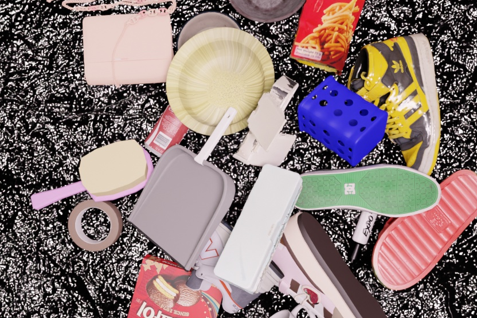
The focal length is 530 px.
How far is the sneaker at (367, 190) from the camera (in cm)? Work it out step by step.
Opposite edges: (302, 184), (440, 194)
Actual span across the line of sight ≈ 23.0 cm
Span in pixels = √((440 − 302)² + (194 − 184)²) = 138 px
Distance = focal length × actual span ÷ span in pixels = 530 × 23.0 ÷ 138 = 88.3 cm
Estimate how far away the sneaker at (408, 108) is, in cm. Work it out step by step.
Opposite edges: (410, 34), (428, 174)
Actual span across the line of sight ≈ 23.2 cm
Span in pixels = √((428 − 410)² + (174 − 34)²) = 141 px
Distance = focal length × actual span ÷ span in pixels = 530 × 23.2 ÷ 141 = 87.2 cm
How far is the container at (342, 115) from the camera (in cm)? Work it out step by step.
Opposite edges: (306, 96), (377, 144)
Actual span across the line of sight ≈ 13.9 cm
Span in pixels = √((377 − 306)² + (144 − 96)²) = 86 px
Distance = focal length × actual span ÷ span in pixels = 530 × 13.9 ÷ 86 = 85.7 cm
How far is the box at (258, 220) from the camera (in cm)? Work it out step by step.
Opposite edges: (286, 169), (233, 284)
Actual span across the line of sight ≈ 19.7 cm
Span in pixels = √((286 − 233)² + (284 − 169)²) = 127 px
Distance = focal length × actual span ÷ span in pixels = 530 × 19.7 ÷ 127 = 82.2 cm
